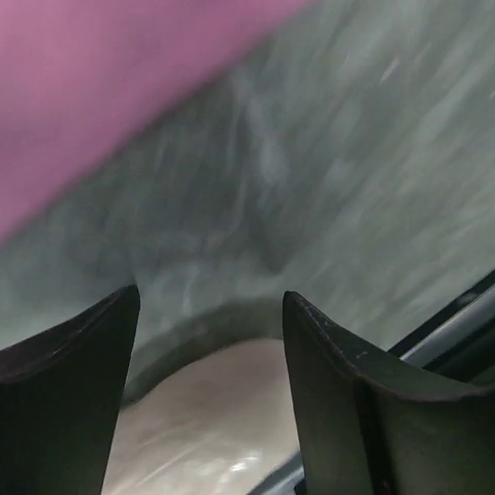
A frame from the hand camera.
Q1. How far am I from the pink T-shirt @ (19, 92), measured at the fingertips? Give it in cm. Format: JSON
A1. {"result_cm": 8.8}

